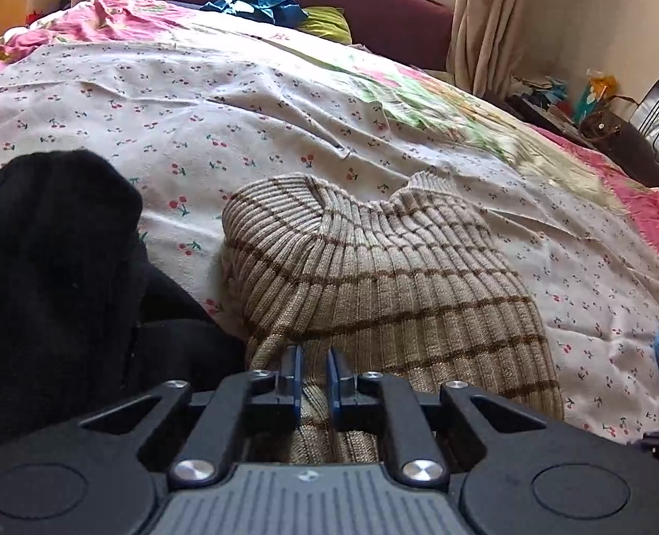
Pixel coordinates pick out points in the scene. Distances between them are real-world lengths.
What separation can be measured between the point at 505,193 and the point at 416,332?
39.4 centimetres

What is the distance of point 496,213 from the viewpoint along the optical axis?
452 mm

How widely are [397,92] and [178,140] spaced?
1.818 ft

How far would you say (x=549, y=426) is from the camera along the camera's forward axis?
0.230ft

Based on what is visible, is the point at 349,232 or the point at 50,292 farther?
the point at 349,232

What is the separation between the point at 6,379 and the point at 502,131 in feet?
3.075

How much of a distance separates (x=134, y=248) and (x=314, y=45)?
96.2cm

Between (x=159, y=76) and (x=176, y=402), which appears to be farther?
(x=159, y=76)

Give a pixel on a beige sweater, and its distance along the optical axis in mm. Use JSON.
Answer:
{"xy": [388, 277], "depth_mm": 200}

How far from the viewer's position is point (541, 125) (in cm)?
150.9

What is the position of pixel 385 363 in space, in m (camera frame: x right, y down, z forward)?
(0.026, 0.044, 0.175)

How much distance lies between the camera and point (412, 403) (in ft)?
0.287

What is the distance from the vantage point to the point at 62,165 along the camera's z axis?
0.413 feet

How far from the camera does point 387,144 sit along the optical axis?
454mm

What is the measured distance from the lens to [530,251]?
41.1cm

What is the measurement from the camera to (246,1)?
1.561m

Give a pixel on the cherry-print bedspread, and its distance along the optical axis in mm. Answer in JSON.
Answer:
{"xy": [251, 110], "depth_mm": 388}

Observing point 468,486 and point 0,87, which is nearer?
point 468,486

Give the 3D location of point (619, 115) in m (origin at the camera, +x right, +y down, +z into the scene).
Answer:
(1.417, -0.722, 1.392)
